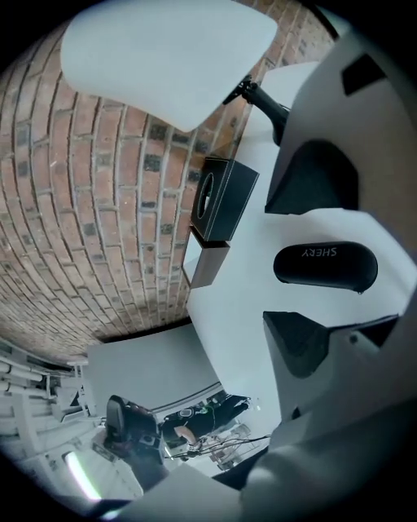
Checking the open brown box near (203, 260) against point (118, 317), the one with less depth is the open brown box near (203, 260).
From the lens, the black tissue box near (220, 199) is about 26.0 cm away.
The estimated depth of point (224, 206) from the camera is 27.7 cm.
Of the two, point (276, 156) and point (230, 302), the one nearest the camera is point (276, 156).
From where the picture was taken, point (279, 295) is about 25.4 cm away.
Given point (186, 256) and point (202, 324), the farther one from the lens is point (202, 324).
